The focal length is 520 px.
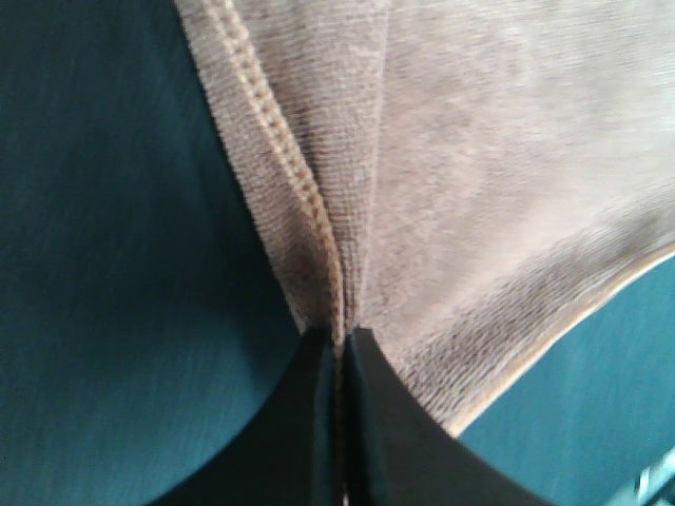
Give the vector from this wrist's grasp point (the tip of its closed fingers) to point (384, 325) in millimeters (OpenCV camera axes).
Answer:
(13, -6, 21)

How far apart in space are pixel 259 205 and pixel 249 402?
0.049 meters

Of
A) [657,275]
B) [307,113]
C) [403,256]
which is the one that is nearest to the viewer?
[307,113]

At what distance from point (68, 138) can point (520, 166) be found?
0.122m

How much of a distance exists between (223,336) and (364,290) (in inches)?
1.48

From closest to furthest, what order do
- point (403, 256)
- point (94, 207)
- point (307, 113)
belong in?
point (94, 207) < point (307, 113) < point (403, 256)

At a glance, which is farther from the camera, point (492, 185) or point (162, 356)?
point (492, 185)

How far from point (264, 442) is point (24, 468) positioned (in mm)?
58

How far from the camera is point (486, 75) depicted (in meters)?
0.144

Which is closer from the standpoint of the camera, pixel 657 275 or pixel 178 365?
pixel 178 365

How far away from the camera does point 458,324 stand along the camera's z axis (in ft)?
0.525

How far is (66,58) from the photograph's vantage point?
3.48 inches

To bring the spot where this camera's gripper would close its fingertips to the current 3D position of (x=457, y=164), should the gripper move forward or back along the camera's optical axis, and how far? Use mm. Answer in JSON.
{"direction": "forward", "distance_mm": 24}

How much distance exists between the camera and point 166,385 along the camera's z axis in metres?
0.112

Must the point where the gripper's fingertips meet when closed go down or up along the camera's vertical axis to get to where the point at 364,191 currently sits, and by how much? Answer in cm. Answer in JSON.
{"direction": "up", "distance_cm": 4.1}

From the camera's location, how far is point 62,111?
0.090 meters

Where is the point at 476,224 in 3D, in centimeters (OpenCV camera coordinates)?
(4.1, -0.2, 15.3)

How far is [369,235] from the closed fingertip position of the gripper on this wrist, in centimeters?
3.3

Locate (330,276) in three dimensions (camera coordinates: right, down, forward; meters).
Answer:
(-0.001, 0.011, 0.121)

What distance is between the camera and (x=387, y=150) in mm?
134

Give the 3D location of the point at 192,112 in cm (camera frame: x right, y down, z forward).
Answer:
(-2.8, -2.3, 10.2)

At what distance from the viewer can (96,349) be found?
102 mm

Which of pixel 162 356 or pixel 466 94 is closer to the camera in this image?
pixel 162 356

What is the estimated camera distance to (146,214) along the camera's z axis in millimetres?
102

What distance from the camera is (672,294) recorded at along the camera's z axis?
0.243 meters

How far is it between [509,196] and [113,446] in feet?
0.404

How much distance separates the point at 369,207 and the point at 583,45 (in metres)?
0.089
